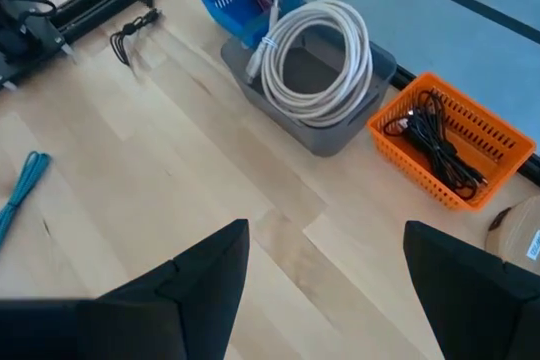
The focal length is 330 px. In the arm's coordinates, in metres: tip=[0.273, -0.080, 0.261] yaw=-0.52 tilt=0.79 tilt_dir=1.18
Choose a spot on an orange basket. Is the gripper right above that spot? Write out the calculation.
Orange basket: pixel (495, 149)
Where the gripper would land: (339, 297)
Gap right in the image ≈ 0.194 m
Gap up in the image ≈ 0.166 m
Image right, in the arm's axes = (cos(yaw), sin(yaw)) = (cos(-0.52), sin(-0.52)) = (0.868, -0.497)
Image up, in the arm's axes = (-sin(yaw), cos(yaw)) = (0.497, 0.868)
Move = gap right · image right + gap up · image up = 0.194 · (0.868, -0.497) + 0.166 · (0.497, 0.868) = (0.251, 0.048) m
New position = tip + move = (0.273, -0.080) + (0.251, 0.048) = (0.524, -0.032) m
Length of the move = √(0.251² + 0.048²) = 0.256 m
Lined up (within 0.02 m)? 0.256 ≥ 0.02, so no
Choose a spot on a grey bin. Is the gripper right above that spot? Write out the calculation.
Grey bin: pixel (313, 65)
Where the gripper would land: (339, 297)
Gap right in the image ≈ -0.025 m
Gap up in the image ≈ 0.329 m
Image right, in the arm's axes = (cos(yaw), sin(yaw)) = (cos(-0.52), sin(-0.52)) = (0.868, -0.497)
Image up, in the arm's axes = (-sin(yaw), cos(yaw)) = (0.497, 0.868)
Move = gap right · image right + gap up · image up = -0.025 · (0.868, -0.497) + 0.329 · (0.497, 0.868) = (0.142, 0.298) m
New position = tip + move = (0.273, -0.080) + (0.142, 0.298) = (0.415, 0.218) m
Length of the move = √(0.142² + 0.298²) = 0.330 m
Lined up (within 0.02 m)? 0.330 ≥ 0.02, so no
